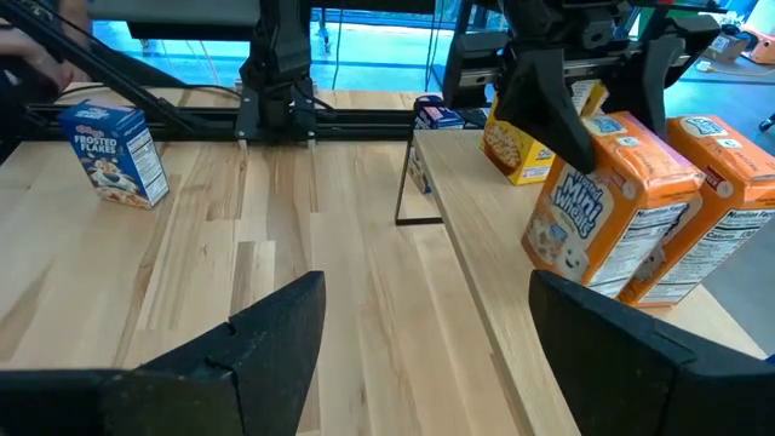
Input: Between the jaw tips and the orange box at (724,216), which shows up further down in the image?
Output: The jaw tips.
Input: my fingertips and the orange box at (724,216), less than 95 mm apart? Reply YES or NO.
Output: NO.
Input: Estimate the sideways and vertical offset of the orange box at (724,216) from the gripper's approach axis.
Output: Right by 180 mm, then down by 22 mm.
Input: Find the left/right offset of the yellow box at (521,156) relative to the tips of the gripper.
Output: Right by 109 mm.
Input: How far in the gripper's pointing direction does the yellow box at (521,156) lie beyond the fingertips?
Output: 272 mm.
